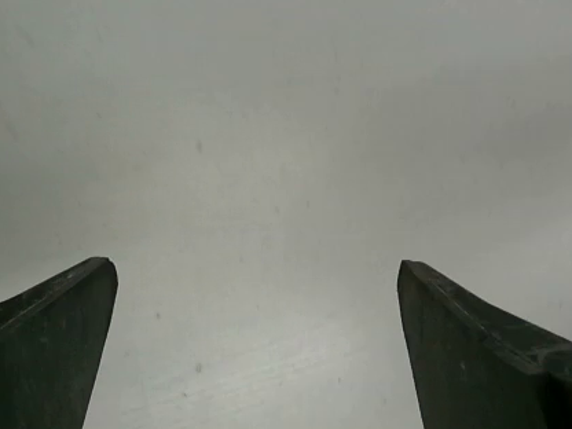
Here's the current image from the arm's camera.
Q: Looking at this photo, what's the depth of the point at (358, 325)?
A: 40.3 cm.
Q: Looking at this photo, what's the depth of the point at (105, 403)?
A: 34.1 cm.
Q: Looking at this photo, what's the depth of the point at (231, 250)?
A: 37.6 cm.
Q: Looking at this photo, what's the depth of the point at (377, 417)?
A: 40.2 cm.
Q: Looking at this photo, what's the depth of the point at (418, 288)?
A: 13.1 cm.
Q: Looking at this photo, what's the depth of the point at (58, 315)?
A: 11.3 cm.
